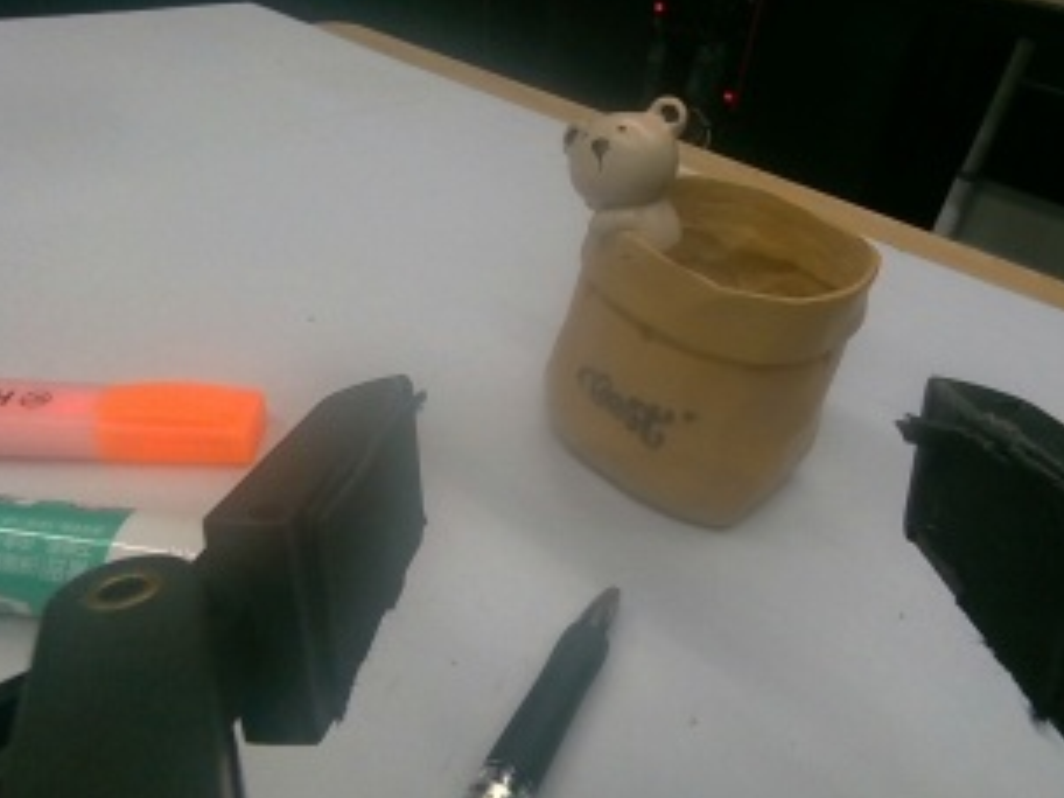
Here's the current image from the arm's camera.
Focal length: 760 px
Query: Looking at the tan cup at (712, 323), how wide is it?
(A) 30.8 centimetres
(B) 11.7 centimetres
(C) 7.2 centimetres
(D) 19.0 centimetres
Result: C
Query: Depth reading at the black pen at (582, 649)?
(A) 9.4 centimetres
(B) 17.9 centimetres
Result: B
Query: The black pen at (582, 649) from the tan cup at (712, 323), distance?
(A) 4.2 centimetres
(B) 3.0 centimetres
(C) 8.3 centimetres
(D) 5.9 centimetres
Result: C
